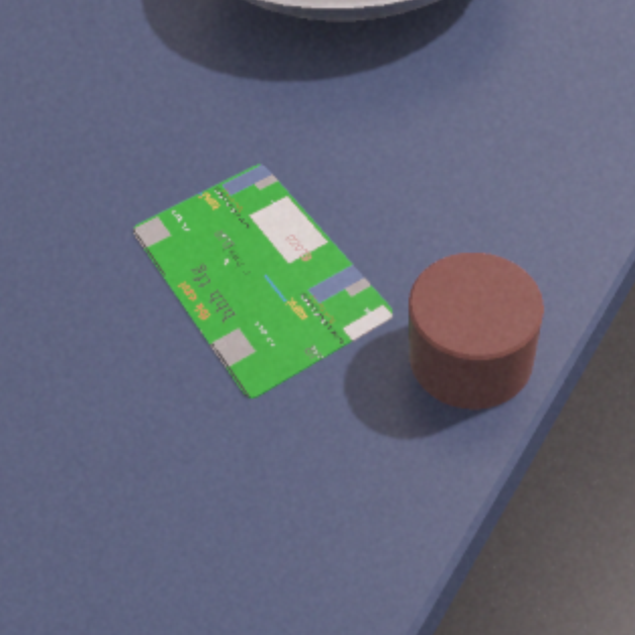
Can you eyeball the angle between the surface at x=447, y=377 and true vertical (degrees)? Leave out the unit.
0

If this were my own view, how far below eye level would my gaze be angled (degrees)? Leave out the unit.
54

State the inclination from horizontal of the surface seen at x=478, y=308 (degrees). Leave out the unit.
0

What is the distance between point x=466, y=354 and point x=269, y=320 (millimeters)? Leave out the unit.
72

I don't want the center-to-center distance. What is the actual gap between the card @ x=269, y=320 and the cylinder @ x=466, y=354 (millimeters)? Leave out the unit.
10

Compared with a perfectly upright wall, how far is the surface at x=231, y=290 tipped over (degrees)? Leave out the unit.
90

